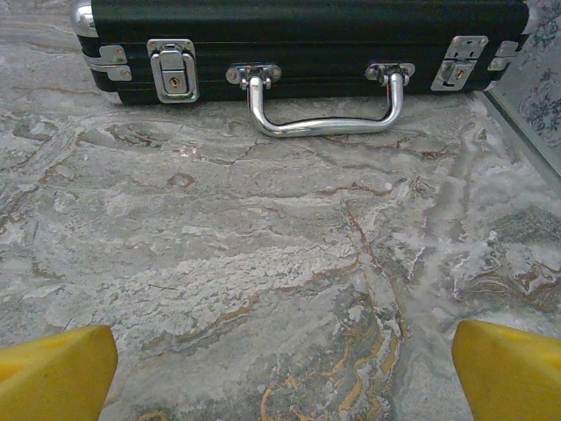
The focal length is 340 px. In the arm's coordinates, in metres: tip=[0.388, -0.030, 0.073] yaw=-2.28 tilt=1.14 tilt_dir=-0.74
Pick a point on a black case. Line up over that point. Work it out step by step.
Black case: pixel (324, 43)
Spot straight below the gripper: (276, 389)
Error right in the picture ≈ 0.028 m
Error up in the picture ≈ 0.185 m
Picture right, in the arm's axes = (cos(yaw), sin(yaw)) = (cos(-2.28), sin(-2.28)) = (-0.651, -0.759)
Picture up, in the arm's axes = (-sin(yaw), cos(yaw)) = (0.759, -0.651)
Move = error right × picture right + error up × picture up = 0.028 × (-0.651, -0.759) + 0.185 × (0.759, -0.651) = (0.122, -0.142) m
New position = tip + move = (0.388, -0.030) + (0.122, -0.142) = (0.510, -0.172) m
Length of the move = √(0.122² + (-0.142)²) = 0.187 m
Lined up already (within 0.02 m)? 0.187 ≥ 0.02, so no
